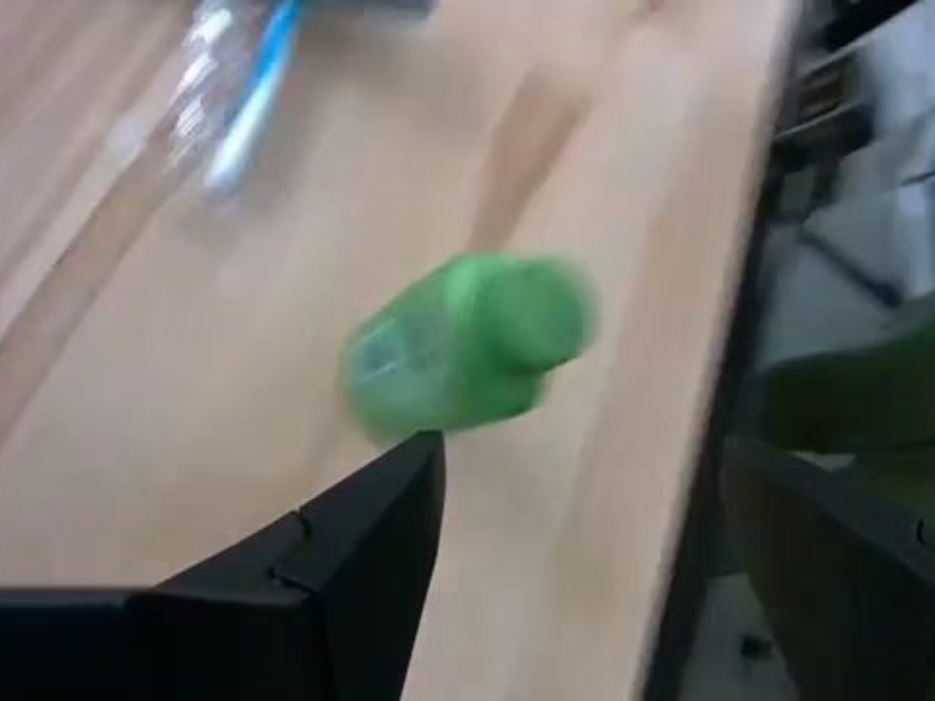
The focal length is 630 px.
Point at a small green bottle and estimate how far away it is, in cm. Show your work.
Pixel: (464, 347)
Endpoints: (446, 263), (487, 424)
Size in the image = sqrt((487 - 446)**2 + (424 - 263)**2) = 166 px
Physical size ~ 3.7 cm
Distance from the camera = focal length * physical size / size in the image = 630 * 3.7 / 166 = 14.0 cm
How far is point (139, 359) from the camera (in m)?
0.170
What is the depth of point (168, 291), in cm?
17.6
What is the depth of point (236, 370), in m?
0.182
